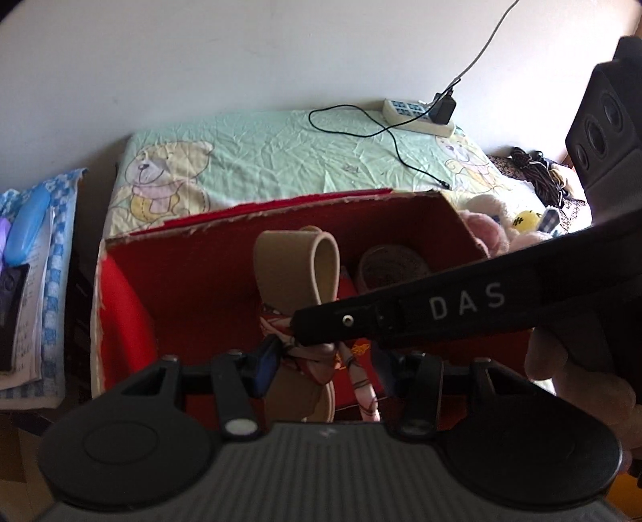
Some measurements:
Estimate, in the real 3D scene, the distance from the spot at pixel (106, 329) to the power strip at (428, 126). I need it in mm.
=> Roughly 668 millimeters.
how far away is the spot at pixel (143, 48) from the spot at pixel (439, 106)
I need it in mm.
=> Roughly 589 millimeters.
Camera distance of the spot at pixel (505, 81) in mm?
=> Roughly 627 millimeters.
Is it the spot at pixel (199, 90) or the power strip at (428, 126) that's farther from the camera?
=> The power strip at (428, 126).
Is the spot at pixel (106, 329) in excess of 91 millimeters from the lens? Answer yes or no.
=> Yes.
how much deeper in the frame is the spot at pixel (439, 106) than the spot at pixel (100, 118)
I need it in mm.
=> Roughly 154 millimeters.
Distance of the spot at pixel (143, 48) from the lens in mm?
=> Roughly 330 millimeters.
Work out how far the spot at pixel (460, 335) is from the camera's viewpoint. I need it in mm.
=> Roughly 69 millimeters.
